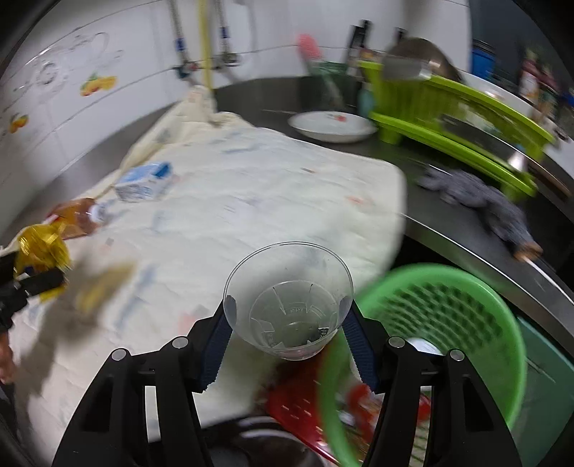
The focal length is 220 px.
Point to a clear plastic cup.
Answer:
(289, 309)

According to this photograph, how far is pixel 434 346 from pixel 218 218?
0.396 m

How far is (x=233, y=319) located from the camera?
10.4cm

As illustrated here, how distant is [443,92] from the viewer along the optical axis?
240mm

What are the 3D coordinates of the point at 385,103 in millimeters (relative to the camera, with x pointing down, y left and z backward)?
(-284, -201, -346)

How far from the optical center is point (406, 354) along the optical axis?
0.218 feet

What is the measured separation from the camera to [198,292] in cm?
19.3

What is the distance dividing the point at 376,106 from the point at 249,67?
46.7cm

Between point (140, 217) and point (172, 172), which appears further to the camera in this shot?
point (172, 172)

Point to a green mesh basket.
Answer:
[466, 323]

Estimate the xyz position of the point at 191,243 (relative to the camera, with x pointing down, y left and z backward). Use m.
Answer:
(-0.002, 0.109, -0.236)

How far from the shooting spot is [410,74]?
0.798ft

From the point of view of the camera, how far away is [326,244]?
0.249m

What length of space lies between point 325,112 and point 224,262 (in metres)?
0.474

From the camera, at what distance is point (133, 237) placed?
0.255 metres

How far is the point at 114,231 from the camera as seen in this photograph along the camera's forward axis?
271 millimetres

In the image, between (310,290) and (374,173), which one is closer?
(310,290)

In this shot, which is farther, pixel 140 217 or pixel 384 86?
pixel 384 86

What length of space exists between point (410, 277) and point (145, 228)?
35.0 cm
